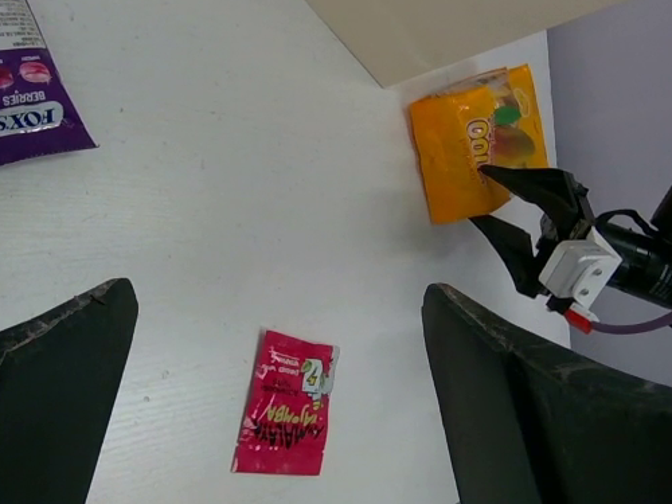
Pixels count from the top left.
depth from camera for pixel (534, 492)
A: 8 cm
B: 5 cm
A: 8 cm
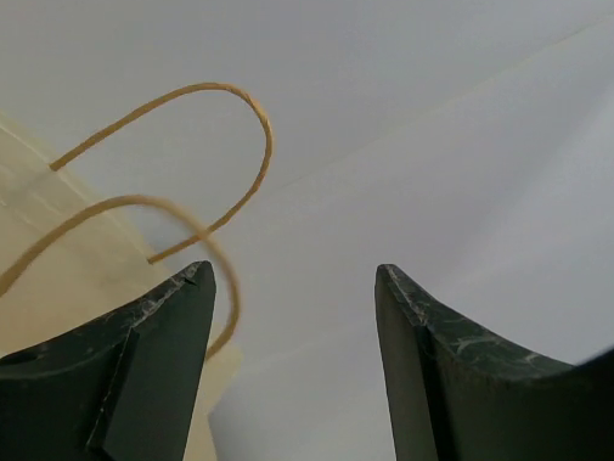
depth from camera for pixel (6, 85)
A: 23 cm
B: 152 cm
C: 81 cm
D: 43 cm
D: 43 cm
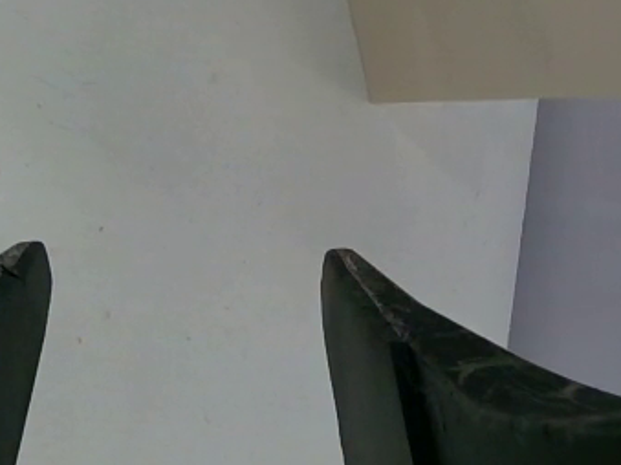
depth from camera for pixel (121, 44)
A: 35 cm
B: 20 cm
A: 35 cm
